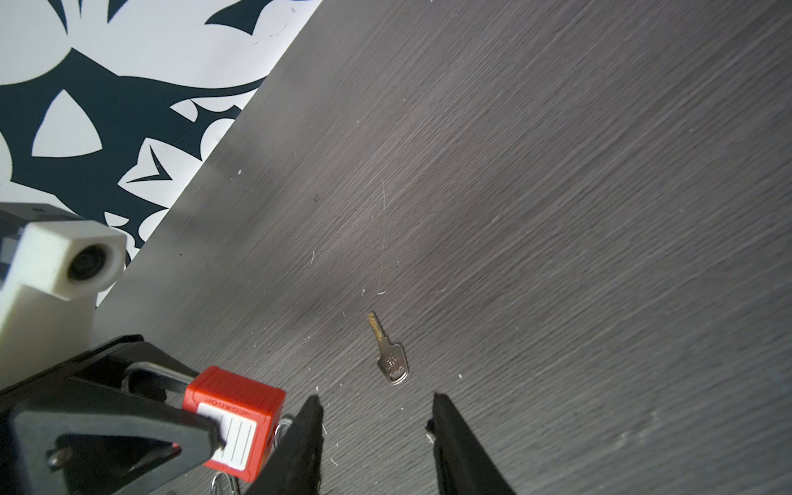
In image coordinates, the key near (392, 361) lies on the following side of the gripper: right.
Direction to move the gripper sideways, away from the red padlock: right.
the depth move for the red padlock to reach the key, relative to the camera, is farther
